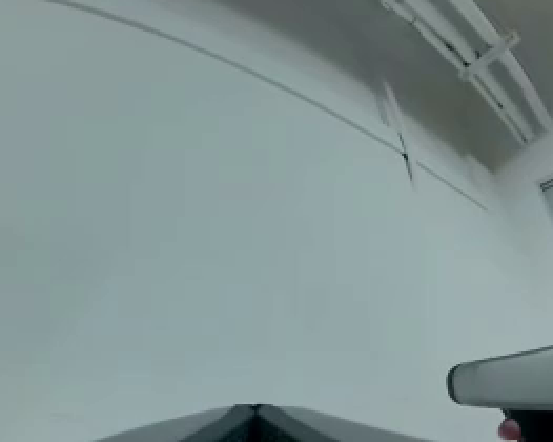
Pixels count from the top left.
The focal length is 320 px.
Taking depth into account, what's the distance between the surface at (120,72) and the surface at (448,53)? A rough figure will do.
Roughly 168 cm
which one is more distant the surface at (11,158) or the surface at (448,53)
The surface at (448,53)
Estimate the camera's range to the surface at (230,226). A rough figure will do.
Roughly 71 cm
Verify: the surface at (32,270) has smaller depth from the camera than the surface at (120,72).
Yes
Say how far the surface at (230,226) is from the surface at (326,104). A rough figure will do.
Roughly 75 cm
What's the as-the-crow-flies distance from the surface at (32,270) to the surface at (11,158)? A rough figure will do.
Roughly 23 cm
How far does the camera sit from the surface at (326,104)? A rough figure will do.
Roughly 121 cm
